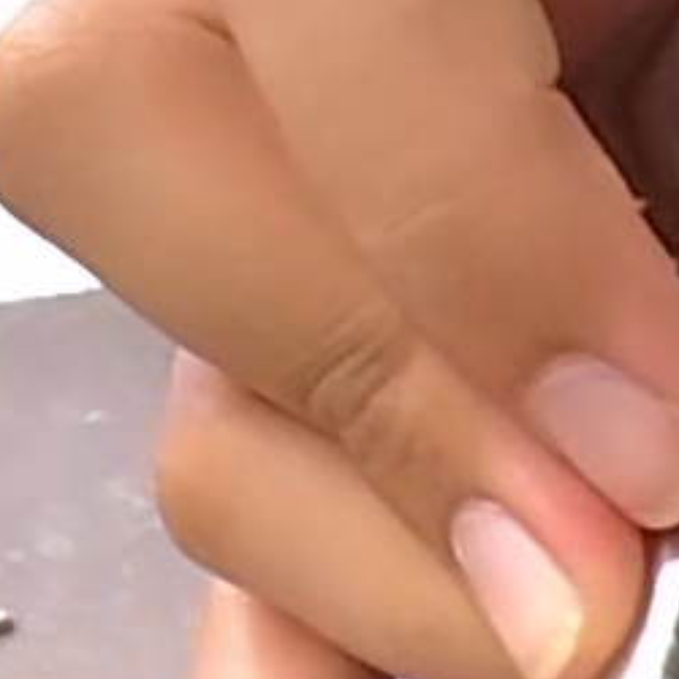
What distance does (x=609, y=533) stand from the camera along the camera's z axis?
104 millimetres

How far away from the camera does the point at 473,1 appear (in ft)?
0.316

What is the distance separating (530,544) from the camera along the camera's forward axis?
0.347 feet

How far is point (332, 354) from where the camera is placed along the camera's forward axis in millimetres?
109

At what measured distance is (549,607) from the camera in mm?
105

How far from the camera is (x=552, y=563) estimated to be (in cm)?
10.5

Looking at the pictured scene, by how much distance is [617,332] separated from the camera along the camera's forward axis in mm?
97

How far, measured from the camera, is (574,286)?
0.096m
